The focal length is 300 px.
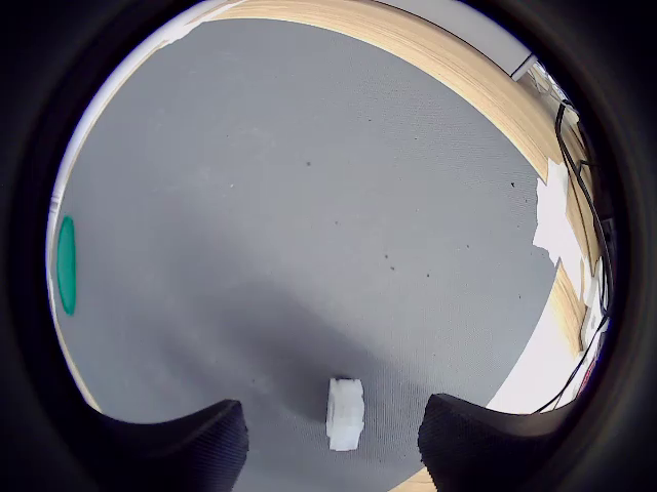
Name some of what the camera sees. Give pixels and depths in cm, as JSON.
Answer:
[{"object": "white terminal", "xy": [346, 413], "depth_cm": 8.1}]

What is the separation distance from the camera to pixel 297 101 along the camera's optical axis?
0.367 ft

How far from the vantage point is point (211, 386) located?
101 mm

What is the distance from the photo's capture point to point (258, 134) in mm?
110

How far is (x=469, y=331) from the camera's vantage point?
0.346 feet

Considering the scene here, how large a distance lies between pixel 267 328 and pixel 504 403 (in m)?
0.134

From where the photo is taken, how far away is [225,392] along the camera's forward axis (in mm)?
101

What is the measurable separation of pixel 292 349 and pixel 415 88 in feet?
0.434

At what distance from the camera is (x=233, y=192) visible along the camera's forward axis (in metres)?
0.108

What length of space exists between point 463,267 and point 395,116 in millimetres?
72

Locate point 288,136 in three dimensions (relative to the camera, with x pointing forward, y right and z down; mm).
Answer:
(110, -18, -49)

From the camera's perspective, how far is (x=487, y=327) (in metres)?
0.106

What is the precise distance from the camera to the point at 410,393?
103mm

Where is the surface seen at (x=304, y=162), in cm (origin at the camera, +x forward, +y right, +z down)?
(11.0, -1.1, -3.6)

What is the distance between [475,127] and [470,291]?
0.082 m
